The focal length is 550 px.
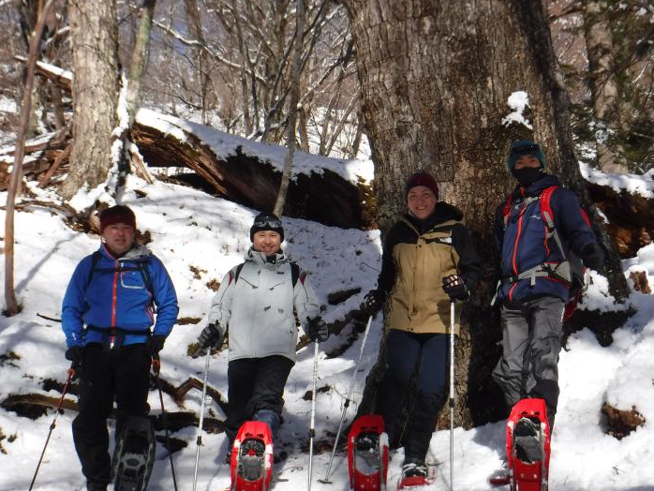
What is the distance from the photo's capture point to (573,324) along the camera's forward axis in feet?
14.7

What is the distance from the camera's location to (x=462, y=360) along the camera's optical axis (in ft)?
14.2

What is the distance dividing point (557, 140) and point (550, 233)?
109 cm

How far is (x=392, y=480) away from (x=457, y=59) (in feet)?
10.4

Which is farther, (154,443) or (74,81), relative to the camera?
(74,81)

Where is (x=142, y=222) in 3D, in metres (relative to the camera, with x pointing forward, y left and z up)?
(9.16, 3.02, 0.37)

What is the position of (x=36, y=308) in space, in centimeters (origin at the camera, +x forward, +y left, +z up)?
(695, 363, -79)

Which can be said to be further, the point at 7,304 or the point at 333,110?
the point at 333,110

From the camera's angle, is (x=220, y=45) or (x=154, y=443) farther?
(x=220, y=45)

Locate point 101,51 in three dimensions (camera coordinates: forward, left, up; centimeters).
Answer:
(987, 394, 340)

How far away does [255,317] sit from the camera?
4309mm

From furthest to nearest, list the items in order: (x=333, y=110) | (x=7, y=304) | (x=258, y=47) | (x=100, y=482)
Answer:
1. (x=333, y=110)
2. (x=258, y=47)
3. (x=7, y=304)
4. (x=100, y=482)

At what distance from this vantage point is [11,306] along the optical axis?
6.77m

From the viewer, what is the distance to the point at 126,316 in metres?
4.22

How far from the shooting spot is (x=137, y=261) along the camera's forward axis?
4.38m

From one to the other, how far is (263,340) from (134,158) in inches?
280

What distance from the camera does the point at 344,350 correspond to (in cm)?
708

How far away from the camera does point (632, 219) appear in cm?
864

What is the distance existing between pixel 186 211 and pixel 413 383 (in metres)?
6.47

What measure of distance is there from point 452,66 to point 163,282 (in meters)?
2.82

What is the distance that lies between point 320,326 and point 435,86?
6.76 feet

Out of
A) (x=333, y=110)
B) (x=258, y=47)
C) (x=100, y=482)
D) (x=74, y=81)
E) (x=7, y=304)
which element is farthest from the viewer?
(x=333, y=110)

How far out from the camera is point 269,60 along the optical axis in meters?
16.6
